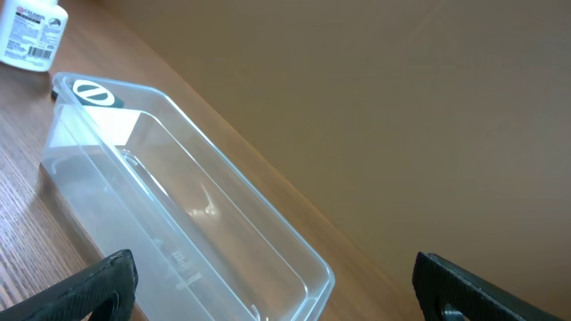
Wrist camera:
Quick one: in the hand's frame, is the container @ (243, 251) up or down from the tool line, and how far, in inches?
It's 7.9 in down in the gripper's frame.
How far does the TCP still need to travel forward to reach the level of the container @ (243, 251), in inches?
Still 9.0 in.
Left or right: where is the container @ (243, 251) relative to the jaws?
Going by the photo, left.
